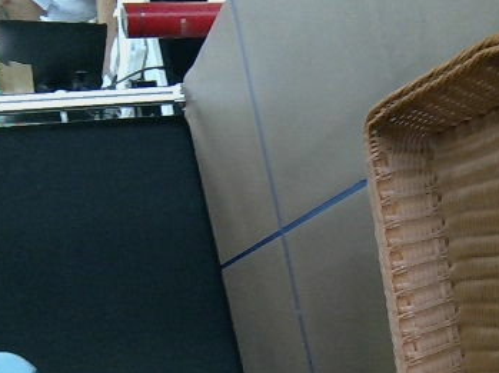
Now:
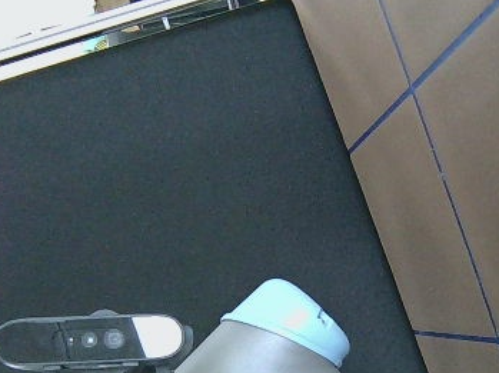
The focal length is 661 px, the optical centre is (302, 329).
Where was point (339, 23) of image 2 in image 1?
[228, 156]
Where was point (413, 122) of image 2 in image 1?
[280, 260]
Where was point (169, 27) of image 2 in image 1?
[66, 121]
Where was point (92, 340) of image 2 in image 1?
moved
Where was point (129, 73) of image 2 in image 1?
[18, 156]
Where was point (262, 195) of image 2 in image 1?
[132, 292]
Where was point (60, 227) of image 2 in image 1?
out of view
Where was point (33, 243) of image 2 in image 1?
out of view
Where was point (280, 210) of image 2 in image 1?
[148, 310]
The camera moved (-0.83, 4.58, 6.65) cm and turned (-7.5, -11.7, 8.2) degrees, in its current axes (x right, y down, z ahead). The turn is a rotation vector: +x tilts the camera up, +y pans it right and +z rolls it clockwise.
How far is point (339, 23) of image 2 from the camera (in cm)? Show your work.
Same point in image 1: (228, 156)
Lens distortion: small
Without the rotation = (228, 156) rotated by (7.5, 11.7, -8.2) degrees = (332, 64)
Shift in y = 64 - 23 = 41 px
Pixels from centre = 64 - 329 = -265 px
Depth = (focal length * move down - pixels from centre * move ahead) / shift = (661 * 4.58 - (-265) * 6.65) / 41 = (3027.38 - (-1762.25)) / 41 = 4789.63 / 41 = 116.8 cm
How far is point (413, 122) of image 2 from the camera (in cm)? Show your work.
Same point in image 1: (280, 260)
Lens distortion: small
Without the rotation = (280, 260) rotated by (7.5, 11.7, -8.2) degrees = (400, 163)
Shift in y = 163 - 122 = 41 px
Pixels from centre = 163 - 329 = -166 px
Depth = (focal length * move down - pixels from centre * move ahead) / shift = (661 * 4.58 - (-166) * 6.65) / 41 = (3027.38 - (-1103.9)) / 41 = 4131.28 / 41 = 100.8 cm
